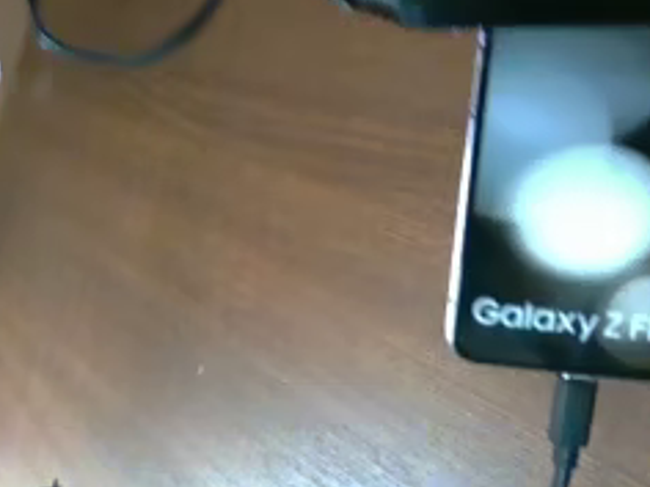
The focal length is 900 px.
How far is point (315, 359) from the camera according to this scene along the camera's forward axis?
42.6 cm

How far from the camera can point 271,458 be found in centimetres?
43.4

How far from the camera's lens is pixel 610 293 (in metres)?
0.231

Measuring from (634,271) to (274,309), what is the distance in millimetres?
252

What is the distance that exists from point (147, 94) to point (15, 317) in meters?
0.229

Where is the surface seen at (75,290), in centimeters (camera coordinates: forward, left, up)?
(64.3, 18.1, -3.4)

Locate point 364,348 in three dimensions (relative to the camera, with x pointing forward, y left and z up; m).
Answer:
(0.401, -0.017, -0.046)

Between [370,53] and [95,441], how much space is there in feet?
1.011

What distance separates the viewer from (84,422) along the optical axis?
1.940ft

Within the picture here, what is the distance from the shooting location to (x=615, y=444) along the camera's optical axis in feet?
0.985

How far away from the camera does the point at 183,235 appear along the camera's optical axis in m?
0.544

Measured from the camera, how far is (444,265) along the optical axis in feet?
1.230

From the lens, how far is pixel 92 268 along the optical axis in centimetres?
63.1

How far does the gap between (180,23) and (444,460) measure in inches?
14.90

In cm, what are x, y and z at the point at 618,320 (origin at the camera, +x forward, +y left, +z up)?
(23.3, -7.5, -1.9)

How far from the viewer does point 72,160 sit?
69.8 cm

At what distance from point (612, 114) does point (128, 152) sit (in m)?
0.456
